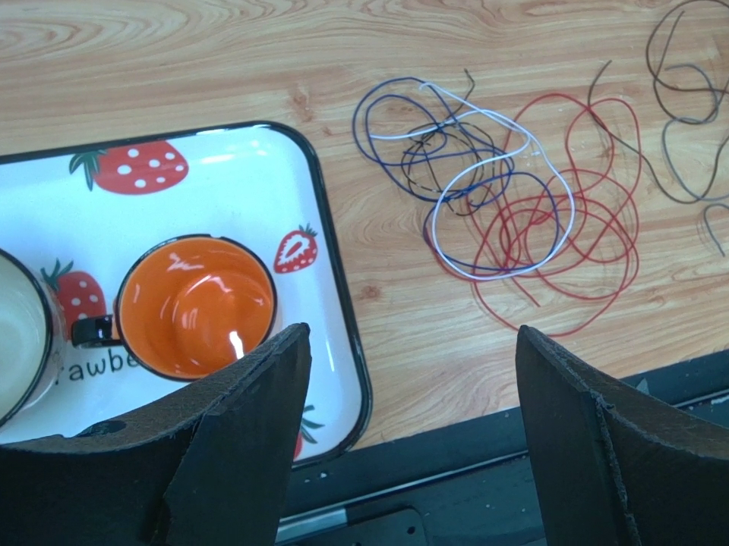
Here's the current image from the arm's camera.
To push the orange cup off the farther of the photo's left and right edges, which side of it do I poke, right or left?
left
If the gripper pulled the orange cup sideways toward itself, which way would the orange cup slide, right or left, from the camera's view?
right
